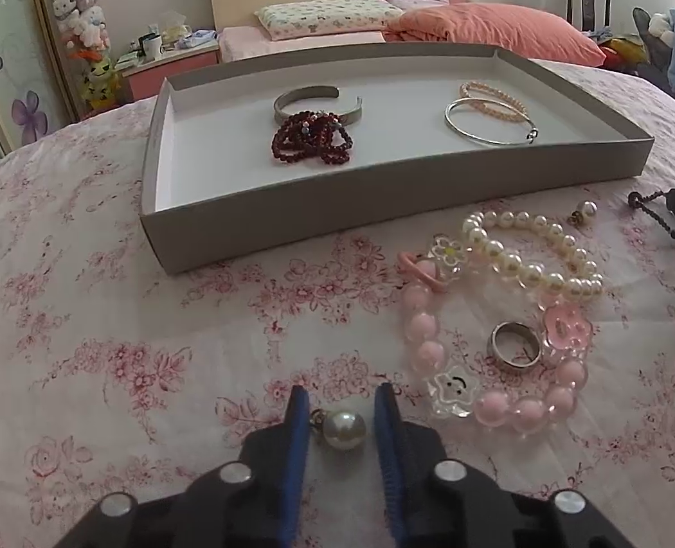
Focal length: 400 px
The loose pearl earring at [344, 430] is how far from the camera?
112 mm
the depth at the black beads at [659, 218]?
186 mm
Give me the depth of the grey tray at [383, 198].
173 mm
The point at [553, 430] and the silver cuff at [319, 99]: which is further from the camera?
the silver cuff at [319, 99]
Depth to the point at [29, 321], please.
151 mm
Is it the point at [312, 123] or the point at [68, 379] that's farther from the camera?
the point at [312, 123]
